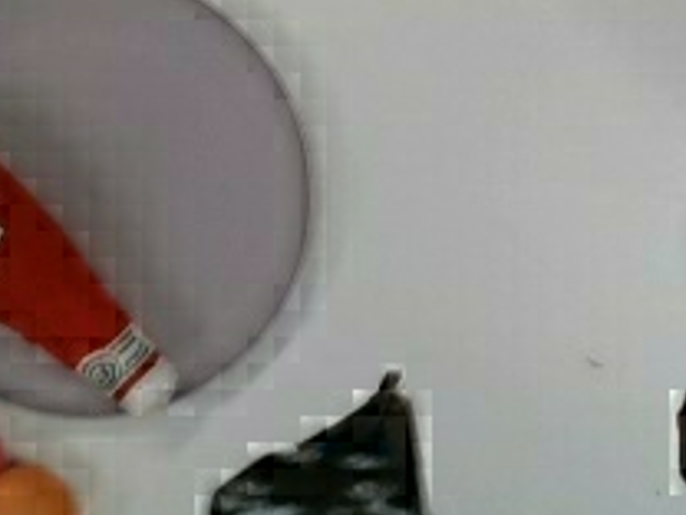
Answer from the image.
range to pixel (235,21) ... 57.0 cm
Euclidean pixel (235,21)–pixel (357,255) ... 14.8 cm
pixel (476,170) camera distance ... 57.8 cm
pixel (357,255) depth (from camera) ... 57.7 cm
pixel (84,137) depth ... 56.4 cm
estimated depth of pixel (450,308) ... 57.9 cm
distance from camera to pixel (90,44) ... 56.1 cm
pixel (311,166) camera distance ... 57.5 cm
